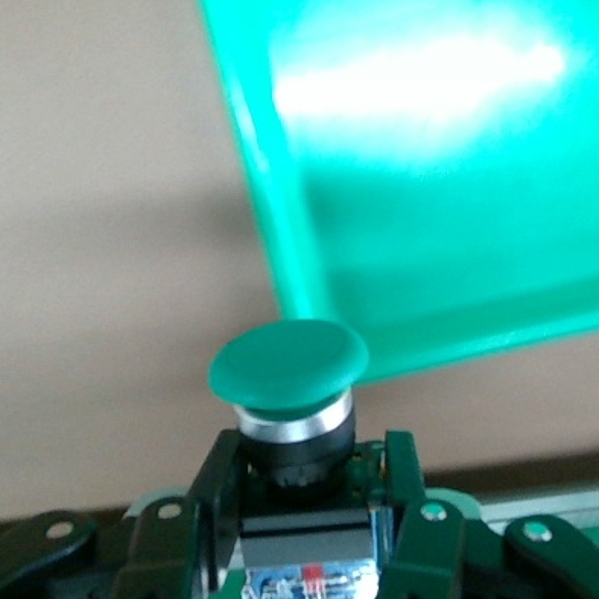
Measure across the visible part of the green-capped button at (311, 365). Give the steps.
True size ≈ 3.9 cm
Opposite edges: (212, 365), (367, 365)
Size in the image = 367 - 212 = 155 px
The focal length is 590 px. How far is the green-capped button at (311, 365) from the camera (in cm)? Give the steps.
Depth = focal length * true size / size in the image = 590 * 3.9 / 155 = 14.8 cm
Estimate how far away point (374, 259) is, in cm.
30.2
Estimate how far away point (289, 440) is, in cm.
13.6
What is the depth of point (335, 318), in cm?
30.6
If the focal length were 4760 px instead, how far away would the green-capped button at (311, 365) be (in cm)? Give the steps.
Depth = focal length * true size / size in the image = 4760 * 3.9 / 155 = 119.8 cm
